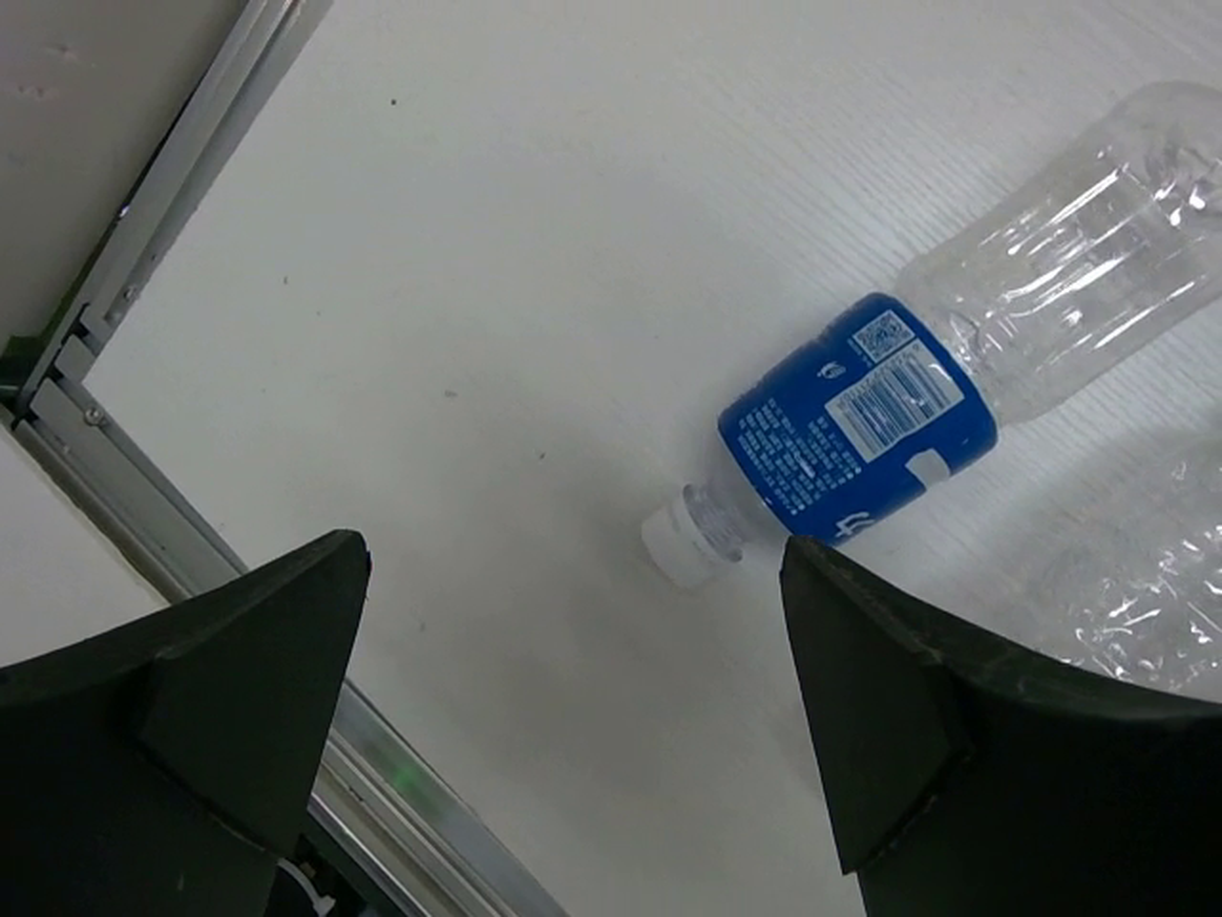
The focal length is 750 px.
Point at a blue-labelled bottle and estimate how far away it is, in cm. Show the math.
Position in the image: (1100, 253)
Edges: (900, 277), (1010, 423)
Span in the image = √((1010 - 900)² + (423 - 277)²) = 183 px
True span ≈ 6.6 cm
Depth = focal length · true span / span in the image = 750 · 6.6 / 183 = 27.0 cm
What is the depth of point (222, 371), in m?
0.36
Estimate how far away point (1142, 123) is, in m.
0.22
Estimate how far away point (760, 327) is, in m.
0.29
